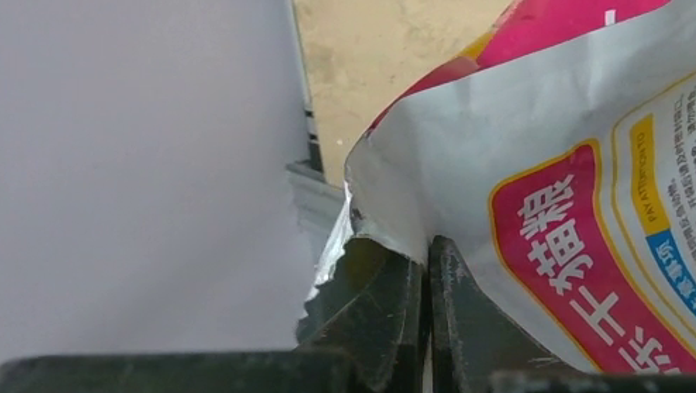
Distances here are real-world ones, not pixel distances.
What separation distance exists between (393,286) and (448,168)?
0.04 m

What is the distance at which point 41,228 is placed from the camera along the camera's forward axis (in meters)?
0.61

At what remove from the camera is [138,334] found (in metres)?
0.70

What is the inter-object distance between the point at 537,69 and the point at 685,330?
0.09m

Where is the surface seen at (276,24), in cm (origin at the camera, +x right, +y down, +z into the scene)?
(-7.8, -19.6, 70.7)

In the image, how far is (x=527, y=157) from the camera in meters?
0.14

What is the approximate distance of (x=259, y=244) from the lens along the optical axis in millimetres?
774

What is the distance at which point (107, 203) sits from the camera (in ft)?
2.11

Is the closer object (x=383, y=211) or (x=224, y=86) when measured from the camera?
(x=383, y=211)

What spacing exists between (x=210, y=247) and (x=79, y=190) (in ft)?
0.52

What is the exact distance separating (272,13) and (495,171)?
60.9 centimetres

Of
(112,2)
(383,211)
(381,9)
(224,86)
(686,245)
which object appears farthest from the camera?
(224,86)

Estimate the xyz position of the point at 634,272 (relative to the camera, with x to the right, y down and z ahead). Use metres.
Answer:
(0.079, 0.021, 0.160)

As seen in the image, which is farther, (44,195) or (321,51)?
(321,51)

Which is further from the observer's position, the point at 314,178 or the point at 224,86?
the point at 314,178

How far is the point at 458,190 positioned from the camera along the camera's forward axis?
0.454 feet

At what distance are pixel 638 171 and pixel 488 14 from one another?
33.4 centimetres

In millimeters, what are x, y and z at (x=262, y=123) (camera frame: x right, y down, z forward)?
(-96, -86, 731)

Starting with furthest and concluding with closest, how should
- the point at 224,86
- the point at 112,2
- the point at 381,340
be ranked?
the point at 224,86 → the point at 112,2 → the point at 381,340

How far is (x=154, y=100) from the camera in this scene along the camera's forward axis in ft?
2.12

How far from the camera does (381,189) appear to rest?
0.13 metres

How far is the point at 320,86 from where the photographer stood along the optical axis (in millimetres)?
672
